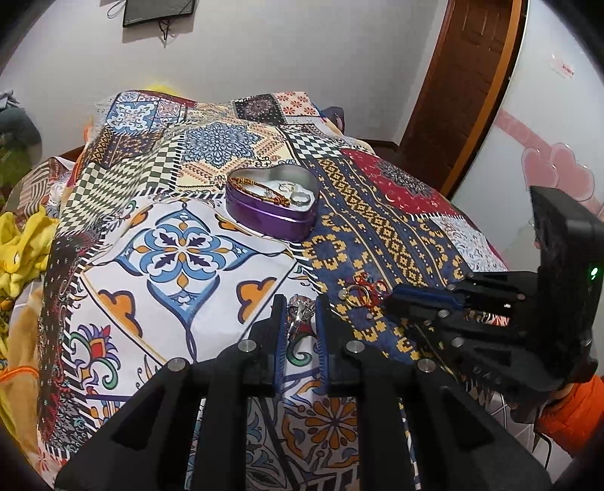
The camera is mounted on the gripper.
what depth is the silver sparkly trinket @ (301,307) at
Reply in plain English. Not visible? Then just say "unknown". About 149 mm from the camera.
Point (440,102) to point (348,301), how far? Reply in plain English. roughly 2051 mm
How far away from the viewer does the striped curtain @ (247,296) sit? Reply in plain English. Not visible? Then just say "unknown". unknown
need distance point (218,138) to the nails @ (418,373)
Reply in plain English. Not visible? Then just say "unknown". unknown
